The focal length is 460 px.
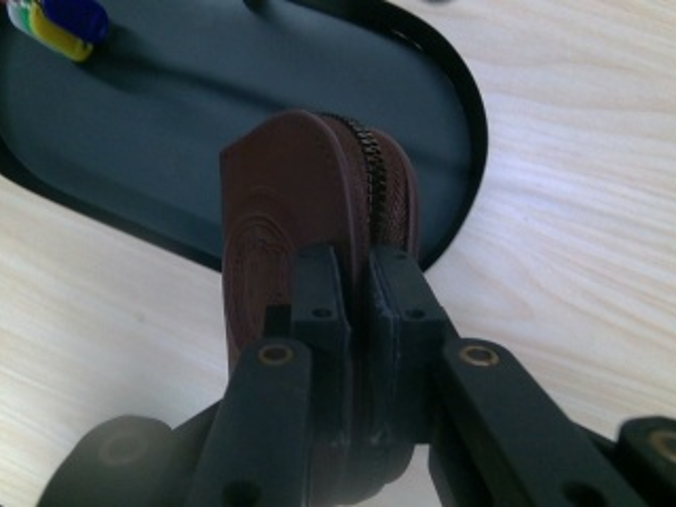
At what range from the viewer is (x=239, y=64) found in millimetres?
251

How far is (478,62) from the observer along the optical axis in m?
0.247

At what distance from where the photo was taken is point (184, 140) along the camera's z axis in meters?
0.256

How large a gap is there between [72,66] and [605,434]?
0.365m

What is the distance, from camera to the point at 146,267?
0.263 metres

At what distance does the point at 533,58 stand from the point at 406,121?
0.073 metres

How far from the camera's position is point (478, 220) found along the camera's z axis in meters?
0.252

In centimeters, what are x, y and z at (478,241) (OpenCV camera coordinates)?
(7.5, -0.6, 25.3)

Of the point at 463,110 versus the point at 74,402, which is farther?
the point at 74,402

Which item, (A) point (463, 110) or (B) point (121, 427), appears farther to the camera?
(A) point (463, 110)

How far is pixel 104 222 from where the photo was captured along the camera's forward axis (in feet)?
0.863

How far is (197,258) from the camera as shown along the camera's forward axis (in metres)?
0.260

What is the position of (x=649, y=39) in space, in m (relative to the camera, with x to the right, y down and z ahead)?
(0.157, -0.109, 0.242)

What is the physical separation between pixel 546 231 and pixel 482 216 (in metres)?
0.034

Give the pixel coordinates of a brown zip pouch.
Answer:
[315, 199]

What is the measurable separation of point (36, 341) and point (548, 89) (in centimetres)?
32.8

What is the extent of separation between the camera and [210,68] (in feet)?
0.827
